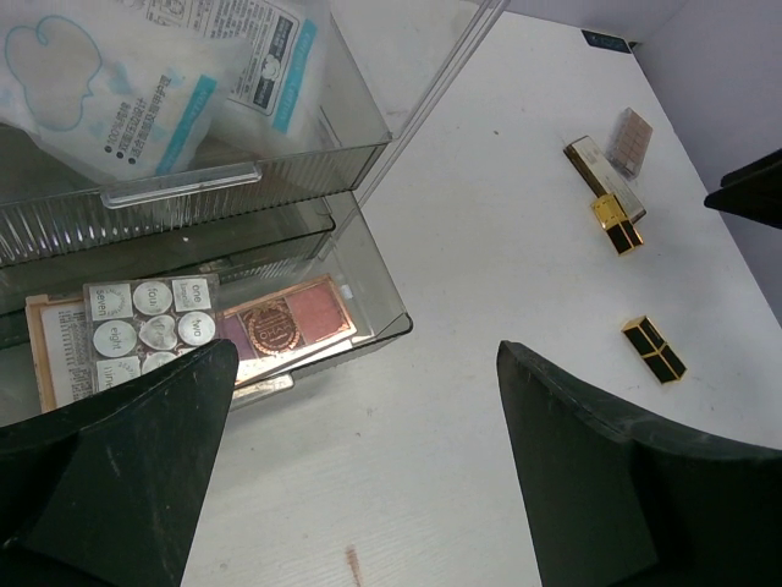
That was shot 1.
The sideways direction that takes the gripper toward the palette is left.
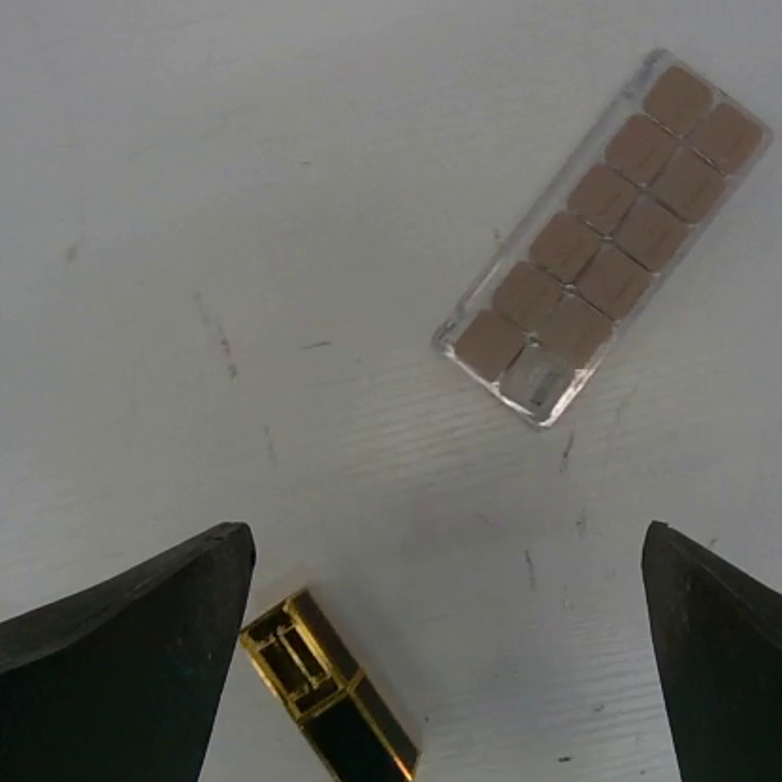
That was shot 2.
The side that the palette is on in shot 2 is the right.
